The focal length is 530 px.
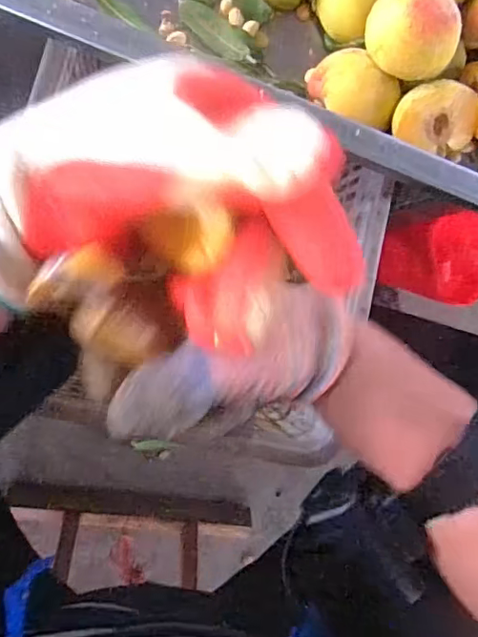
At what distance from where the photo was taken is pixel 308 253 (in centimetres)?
20.8

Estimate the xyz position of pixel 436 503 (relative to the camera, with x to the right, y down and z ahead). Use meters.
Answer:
(0.100, 0.091, 0.280)

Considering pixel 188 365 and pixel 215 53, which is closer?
pixel 188 365

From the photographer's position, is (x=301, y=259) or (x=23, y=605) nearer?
(x=301, y=259)

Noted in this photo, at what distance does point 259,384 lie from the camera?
24.3 cm

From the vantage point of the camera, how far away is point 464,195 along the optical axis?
34.5 cm

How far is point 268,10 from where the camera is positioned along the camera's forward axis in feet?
1.173

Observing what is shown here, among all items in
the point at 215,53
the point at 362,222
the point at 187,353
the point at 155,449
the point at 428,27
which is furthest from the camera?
the point at 155,449

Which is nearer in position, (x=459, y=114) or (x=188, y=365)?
(x=188, y=365)

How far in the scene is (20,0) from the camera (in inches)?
11.13

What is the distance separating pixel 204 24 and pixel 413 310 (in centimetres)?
70.2

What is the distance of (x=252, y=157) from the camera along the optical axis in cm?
18.0

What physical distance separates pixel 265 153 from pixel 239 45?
0.222 metres

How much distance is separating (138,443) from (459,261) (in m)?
0.482

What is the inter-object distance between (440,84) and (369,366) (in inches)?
7.77

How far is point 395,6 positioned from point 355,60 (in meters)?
0.041

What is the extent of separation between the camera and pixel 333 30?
36.2 cm

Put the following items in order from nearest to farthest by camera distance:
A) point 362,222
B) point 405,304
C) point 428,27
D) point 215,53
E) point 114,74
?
point 114,74, point 428,27, point 215,53, point 362,222, point 405,304

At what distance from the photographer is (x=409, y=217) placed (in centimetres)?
56.3

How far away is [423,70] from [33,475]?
0.682 metres

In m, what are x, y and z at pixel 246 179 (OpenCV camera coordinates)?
(0.003, -0.049, 0.181)

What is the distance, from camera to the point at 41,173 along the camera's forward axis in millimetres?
197

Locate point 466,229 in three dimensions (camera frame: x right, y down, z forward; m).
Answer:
(0.236, -0.094, 0.542)
